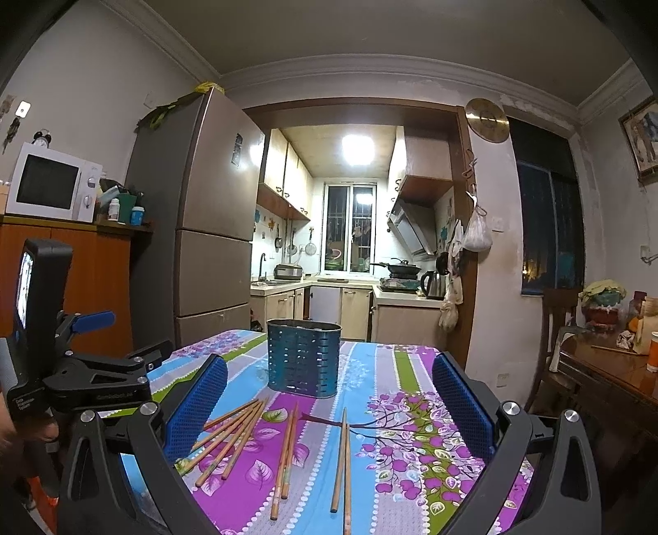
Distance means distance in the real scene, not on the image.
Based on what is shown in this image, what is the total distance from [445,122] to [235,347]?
1882 mm

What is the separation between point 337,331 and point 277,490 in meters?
0.304

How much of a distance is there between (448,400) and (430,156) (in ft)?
6.241

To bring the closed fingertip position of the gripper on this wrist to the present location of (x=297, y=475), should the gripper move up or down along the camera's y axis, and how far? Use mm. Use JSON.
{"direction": "down", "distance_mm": 201}

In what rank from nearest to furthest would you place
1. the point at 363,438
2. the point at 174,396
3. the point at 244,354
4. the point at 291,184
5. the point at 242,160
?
the point at 174,396, the point at 363,438, the point at 244,354, the point at 242,160, the point at 291,184

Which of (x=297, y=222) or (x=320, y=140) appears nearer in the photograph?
(x=320, y=140)

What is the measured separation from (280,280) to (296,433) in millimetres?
2800

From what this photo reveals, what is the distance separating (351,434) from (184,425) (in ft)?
1.091

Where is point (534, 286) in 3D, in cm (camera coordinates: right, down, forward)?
(139.2, 3.8, 128.9)

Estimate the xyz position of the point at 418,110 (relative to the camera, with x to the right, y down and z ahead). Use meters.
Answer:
(0.611, -1.144, 1.351)

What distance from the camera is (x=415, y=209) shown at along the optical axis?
7.207 feet

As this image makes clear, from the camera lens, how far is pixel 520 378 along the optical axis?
1262 millimetres

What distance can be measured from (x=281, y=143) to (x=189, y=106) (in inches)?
57.61

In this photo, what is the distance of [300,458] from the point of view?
0.903 feet

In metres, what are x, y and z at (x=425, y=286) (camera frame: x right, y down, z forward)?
(0.718, 0.042, 1.782)

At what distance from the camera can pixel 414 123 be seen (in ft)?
4.984

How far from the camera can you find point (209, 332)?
1041 mm

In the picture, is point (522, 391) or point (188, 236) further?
point (522, 391)

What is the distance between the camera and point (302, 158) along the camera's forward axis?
9.478 ft

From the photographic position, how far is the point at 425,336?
5.354 feet

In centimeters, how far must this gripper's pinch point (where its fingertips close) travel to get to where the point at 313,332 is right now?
33.5

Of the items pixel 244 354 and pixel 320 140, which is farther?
pixel 320 140

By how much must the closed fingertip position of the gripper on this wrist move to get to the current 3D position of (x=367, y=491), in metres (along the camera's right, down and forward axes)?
(0.045, 0.205, 0.084)

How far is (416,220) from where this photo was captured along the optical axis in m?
2.189

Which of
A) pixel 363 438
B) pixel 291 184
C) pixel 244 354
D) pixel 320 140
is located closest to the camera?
pixel 363 438

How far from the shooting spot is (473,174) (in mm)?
1278

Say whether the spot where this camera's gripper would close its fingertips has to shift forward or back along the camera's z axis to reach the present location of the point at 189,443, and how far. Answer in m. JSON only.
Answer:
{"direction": "back", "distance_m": 0.056}
